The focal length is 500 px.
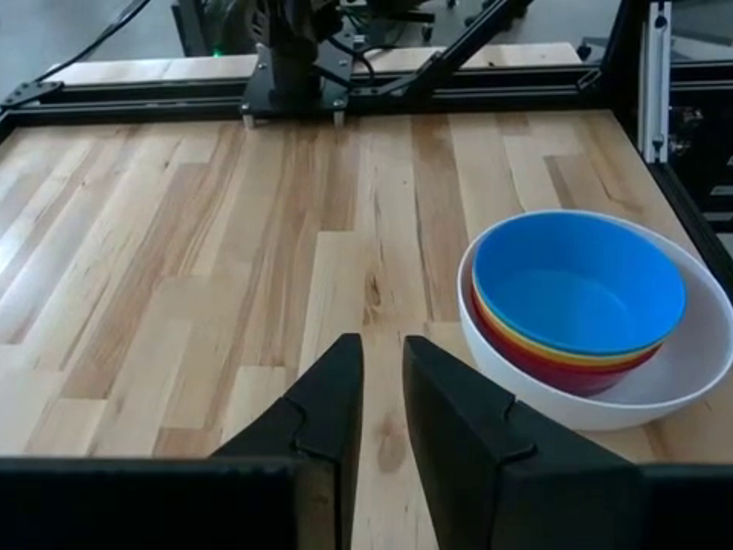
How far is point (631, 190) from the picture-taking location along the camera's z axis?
19.03 inches

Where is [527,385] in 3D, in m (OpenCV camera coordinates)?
(0.091, 0.063, 0.286)

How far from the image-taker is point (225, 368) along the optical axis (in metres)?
0.353

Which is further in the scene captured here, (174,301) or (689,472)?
(174,301)

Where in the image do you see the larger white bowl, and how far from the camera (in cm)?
[701,359], 29.8 cm

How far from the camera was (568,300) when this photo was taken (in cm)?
35.4

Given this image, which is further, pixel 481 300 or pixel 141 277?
pixel 141 277

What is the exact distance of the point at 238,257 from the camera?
0.435m

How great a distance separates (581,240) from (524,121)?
0.914ft

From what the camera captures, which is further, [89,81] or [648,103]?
[89,81]

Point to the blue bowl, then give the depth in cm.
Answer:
[579,286], 36.0 cm

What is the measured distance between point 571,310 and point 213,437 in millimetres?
257

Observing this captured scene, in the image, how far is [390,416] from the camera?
32.5 centimetres

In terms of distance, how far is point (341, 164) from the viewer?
1.751 ft

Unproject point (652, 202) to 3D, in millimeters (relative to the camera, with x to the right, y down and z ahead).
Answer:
(263, -67, 469)

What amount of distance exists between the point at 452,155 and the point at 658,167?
0.657ft

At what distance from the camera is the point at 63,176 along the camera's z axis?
0.538 meters

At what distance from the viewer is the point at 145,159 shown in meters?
0.555

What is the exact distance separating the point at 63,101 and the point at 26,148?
0.326 ft
